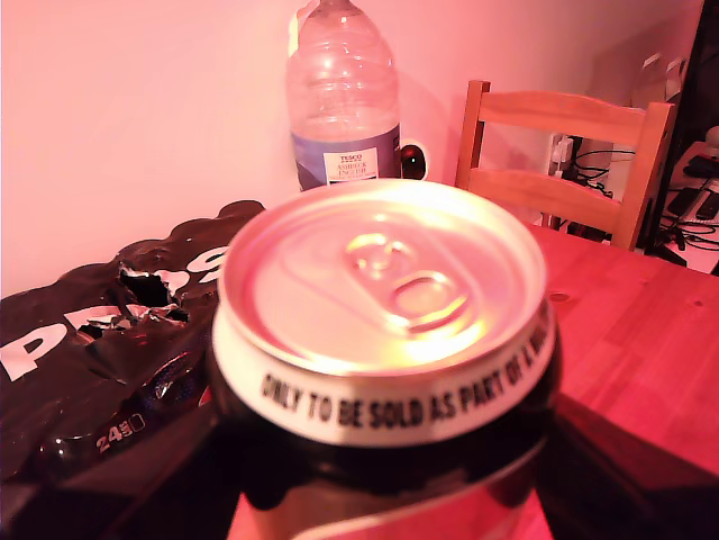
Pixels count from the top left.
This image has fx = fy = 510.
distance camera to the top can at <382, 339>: 73 millimeters
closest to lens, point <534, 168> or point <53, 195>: Point <53, 195>
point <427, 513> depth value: 75 millimeters
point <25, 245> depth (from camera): 540 millimeters
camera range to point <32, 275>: 553 millimeters
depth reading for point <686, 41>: 1524 millimeters
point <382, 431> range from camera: 69 millimeters
